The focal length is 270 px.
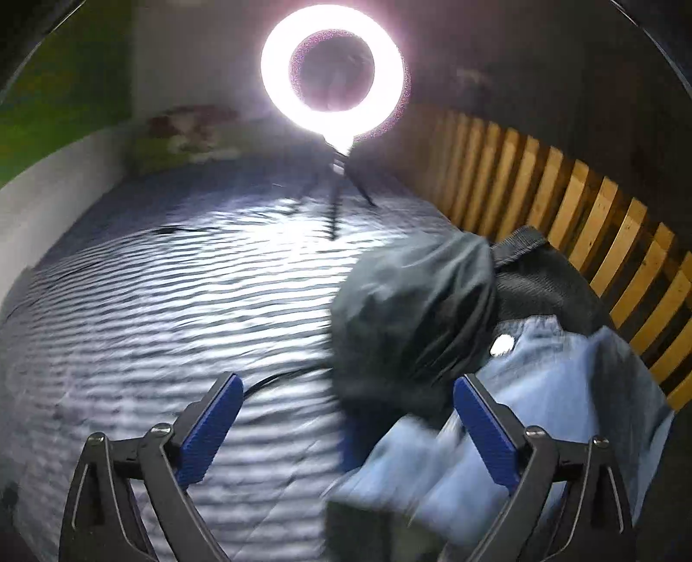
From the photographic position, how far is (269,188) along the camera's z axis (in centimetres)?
65.5

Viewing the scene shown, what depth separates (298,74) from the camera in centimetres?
35.8

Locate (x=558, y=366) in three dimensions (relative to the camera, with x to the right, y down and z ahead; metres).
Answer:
(0.133, 0.042, 0.125)

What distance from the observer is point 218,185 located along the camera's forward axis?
69.6 centimetres

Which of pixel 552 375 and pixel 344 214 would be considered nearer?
pixel 552 375

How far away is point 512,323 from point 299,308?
25.6 centimetres

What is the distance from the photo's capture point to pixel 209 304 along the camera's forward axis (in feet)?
1.139

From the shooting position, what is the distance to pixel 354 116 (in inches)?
14.77

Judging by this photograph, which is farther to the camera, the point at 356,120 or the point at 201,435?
the point at 356,120

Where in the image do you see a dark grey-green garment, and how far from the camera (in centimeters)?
(415,303), 20.9 centimeters

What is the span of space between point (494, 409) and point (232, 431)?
0.787 feet

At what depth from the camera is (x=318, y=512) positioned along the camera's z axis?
0.178 meters

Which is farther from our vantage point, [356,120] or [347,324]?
[356,120]

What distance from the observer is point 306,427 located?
0.238 metres

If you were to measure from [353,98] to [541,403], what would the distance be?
18.87 inches

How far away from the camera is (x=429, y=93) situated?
1.992 feet

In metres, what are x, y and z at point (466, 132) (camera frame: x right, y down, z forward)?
(0.264, -0.367, 0.458)

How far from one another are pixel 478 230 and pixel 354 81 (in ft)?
1.244
